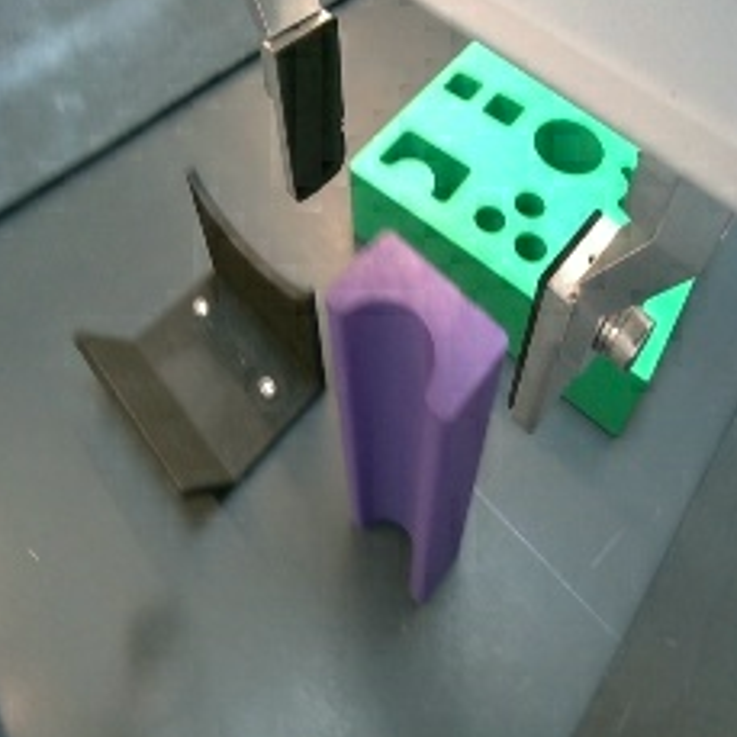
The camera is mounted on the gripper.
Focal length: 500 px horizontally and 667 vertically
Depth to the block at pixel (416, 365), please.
0.193 meters.
